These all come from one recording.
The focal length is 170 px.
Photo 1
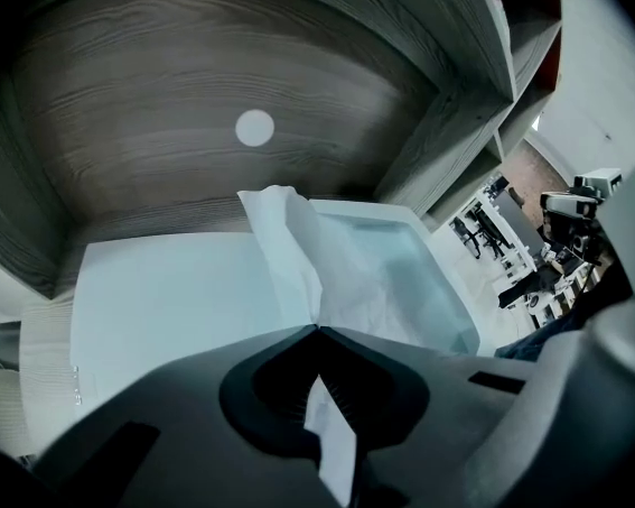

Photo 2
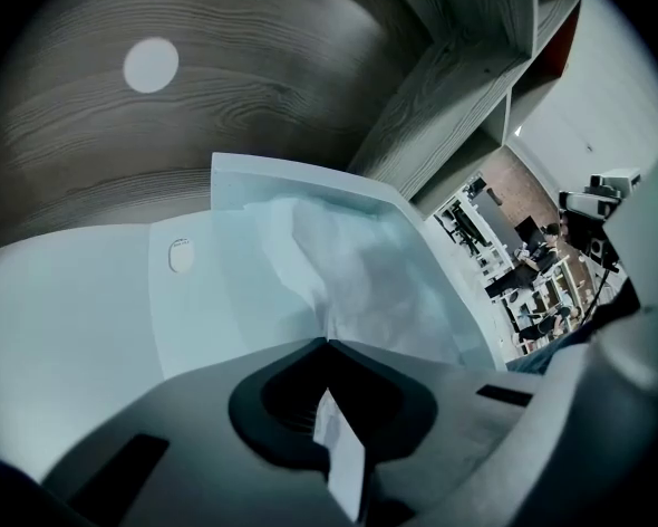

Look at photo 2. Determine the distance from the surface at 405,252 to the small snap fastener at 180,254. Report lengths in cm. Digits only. 21.2
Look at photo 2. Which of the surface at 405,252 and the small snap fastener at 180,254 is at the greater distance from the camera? surface at 405,252
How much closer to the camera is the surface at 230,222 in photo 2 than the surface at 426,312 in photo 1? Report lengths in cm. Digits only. 9.4
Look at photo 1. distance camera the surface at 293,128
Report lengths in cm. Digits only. 20.0
